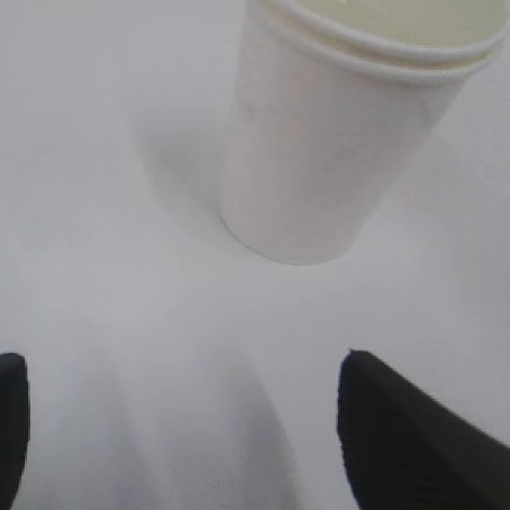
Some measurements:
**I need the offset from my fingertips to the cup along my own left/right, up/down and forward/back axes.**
3.7 cm right, then 6.1 cm up, then 3.0 cm forward

